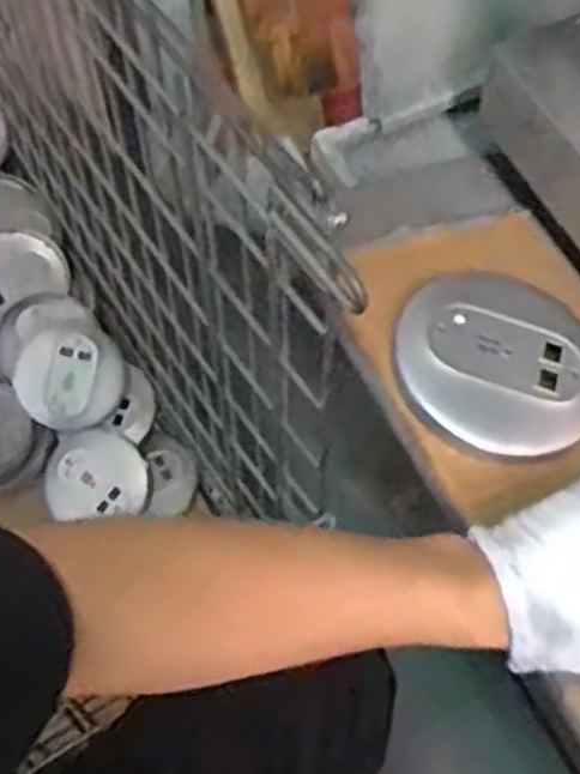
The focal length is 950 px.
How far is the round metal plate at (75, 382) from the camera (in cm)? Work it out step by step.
Opposite edges: (10, 376), (125, 376)
True size: about 14.3 cm
Size in pixels = 125 - 10 = 115 px
Depth = focal length * true size / size in pixels = 950 * 14.3 / 115 = 118.1 cm
